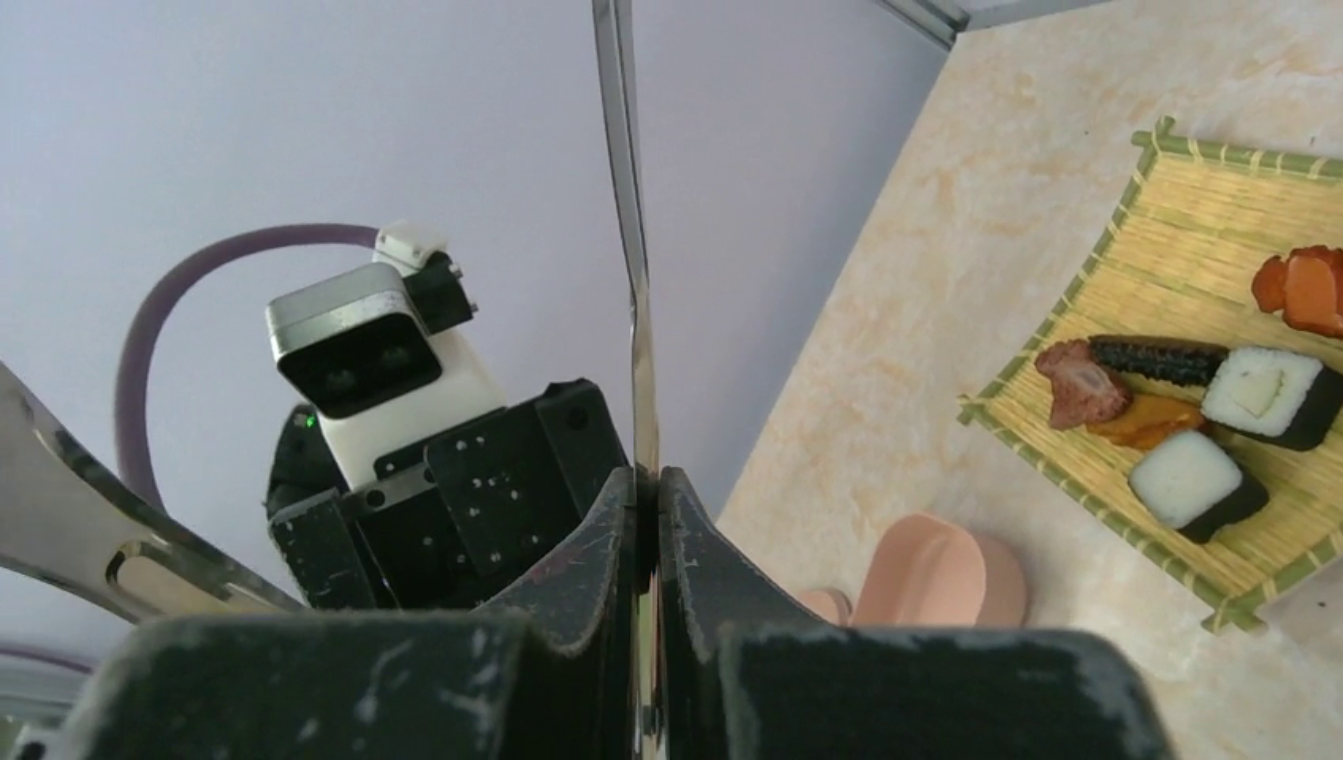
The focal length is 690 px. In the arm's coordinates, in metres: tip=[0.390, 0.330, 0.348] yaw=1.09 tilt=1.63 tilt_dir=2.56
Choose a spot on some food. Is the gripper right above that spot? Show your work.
Food: pixel (1261, 393)
Where the gripper would land: right of the picture
Offset right in the picture ~ 0.057 m, after correcting for the viewing angle (in raw pixels, the point is left of the landing spot)
Offset up in the picture ~ 0.130 m
Picture right, in the arm's axes = (cos(yaw), sin(yaw)) = (cos(1.09), sin(1.09)) = (0.462, 0.887)
Picture up, in the arm's axes = (-sin(yaw), cos(yaw)) = (-0.887, 0.462)
Move = offset right * picture right + offset up * picture up = 0.057 * (0.462, 0.887) + 0.130 * (-0.887, 0.462) = (-0.089, 0.111) m
New position = tip + move = (0.390, 0.330) + (-0.089, 0.111) = (0.301, 0.441) m
Length of the move = sqrt((-0.089)**2 + 0.111**2) = 0.142 m
Lined up (within 0.02 m)? 0.142 >= 0.02, so no
